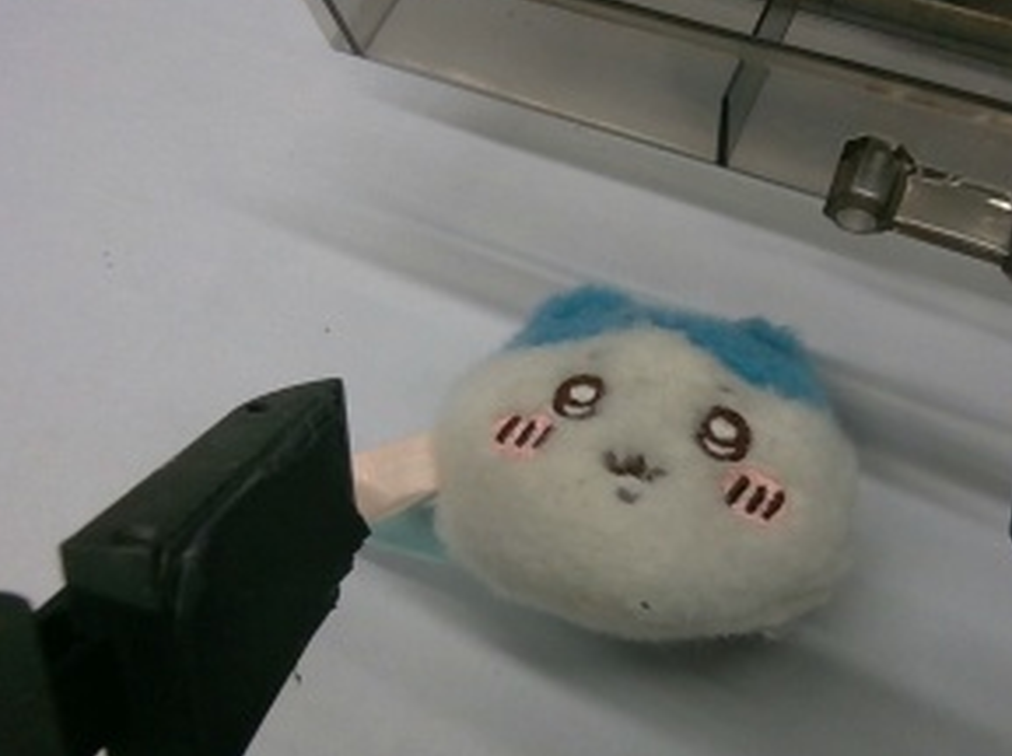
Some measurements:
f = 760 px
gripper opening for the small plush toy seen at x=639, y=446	60 mm.
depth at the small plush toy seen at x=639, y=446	104 mm.
